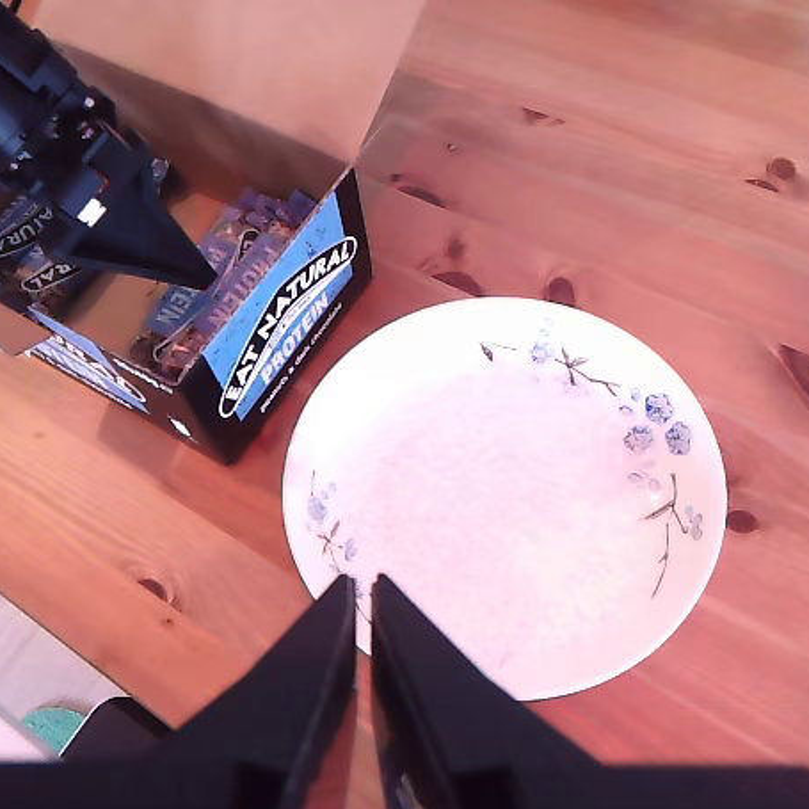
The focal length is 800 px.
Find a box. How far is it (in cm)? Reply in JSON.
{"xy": [221, 150], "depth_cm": 46.2}
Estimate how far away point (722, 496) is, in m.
0.339
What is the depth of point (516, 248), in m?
0.460
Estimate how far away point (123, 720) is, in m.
0.369
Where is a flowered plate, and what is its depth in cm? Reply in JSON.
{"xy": [505, 454], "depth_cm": 39.3}
